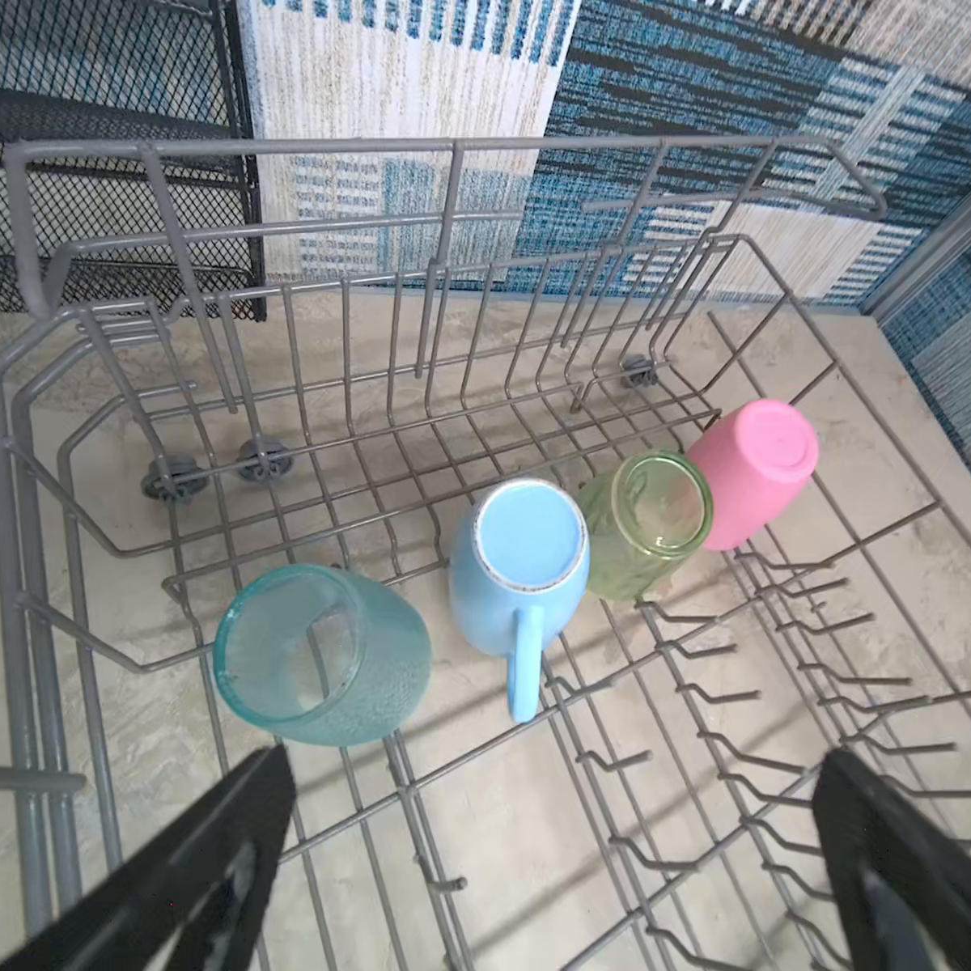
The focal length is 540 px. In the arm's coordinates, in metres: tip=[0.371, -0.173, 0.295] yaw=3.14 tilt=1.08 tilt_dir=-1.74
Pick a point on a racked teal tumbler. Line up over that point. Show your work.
Racked teal tumbler: at (322, 655)
Going straight down, the gripper lands at: (397, 837)
Offset right in the picture ≈ -0.049 m
Offset up in the picture ≈ 0.051 m
Picture right, in the arm's axes = (cos(yaw), sin(yaw)) = (cos(3.14), sin(3.14)) = (-1.000, 0.002)
Picture up, in the arm's axes = (-sin(yaw), cos(yaw)) = (-0.002, -1.000)
Move = offset right × picture right + offset up × picture up = -0.049 × (-1.000, 0.002) + 0.051 × (-0.002, -1.000) = (0.049, -0.051) m
Target = tip + move = (0.371, -0.173) + (0.049, -0.051) = (0.420, -0.224) m
Distance to move = √(0.049² + (-0.051)²) = 0.071 m
Lined up before the move (within 0.02 m)? 0.071 ≥ 0.02, so no
